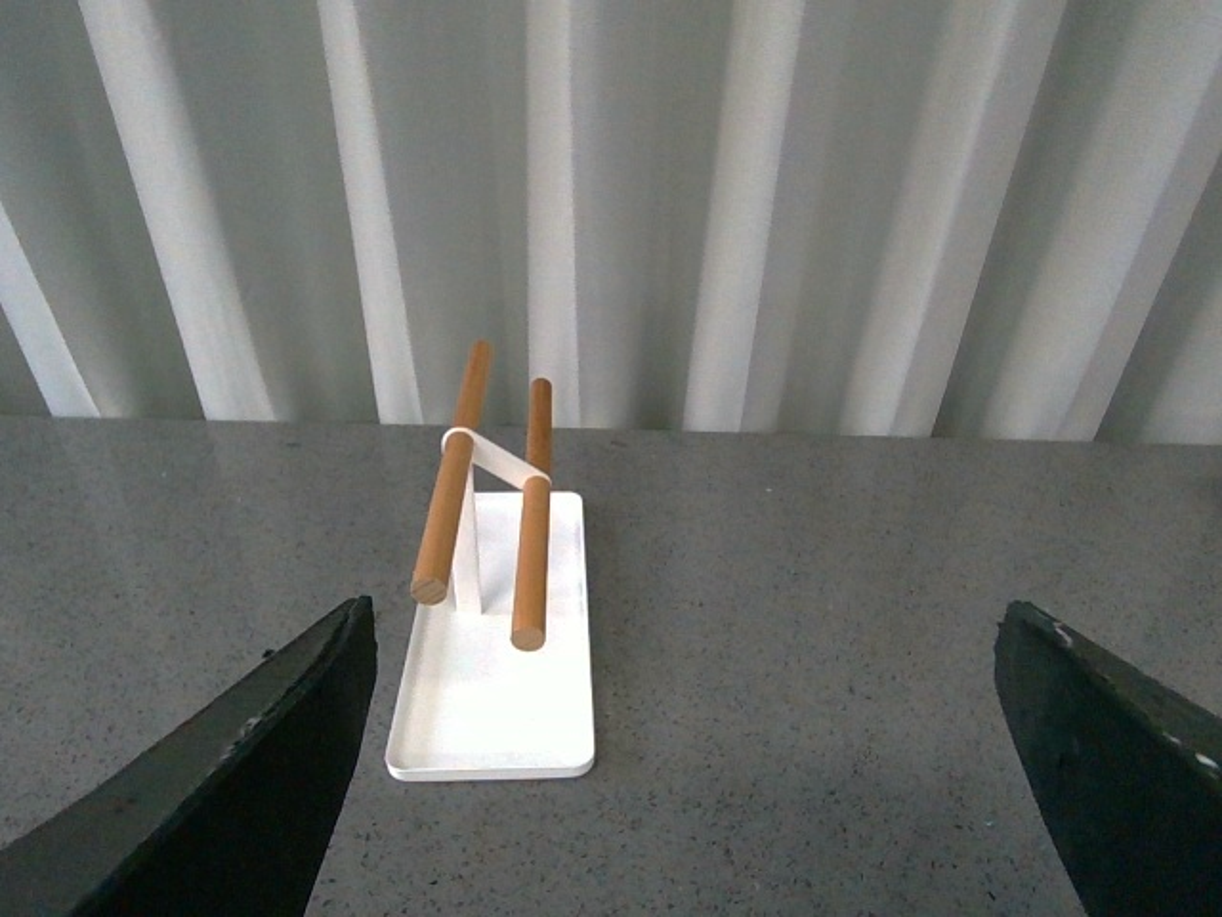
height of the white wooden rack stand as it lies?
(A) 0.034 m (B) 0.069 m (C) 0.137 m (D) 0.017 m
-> C
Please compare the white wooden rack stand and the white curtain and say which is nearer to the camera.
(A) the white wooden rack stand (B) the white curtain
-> A
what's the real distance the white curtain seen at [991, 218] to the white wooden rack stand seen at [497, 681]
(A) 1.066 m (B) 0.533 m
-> B
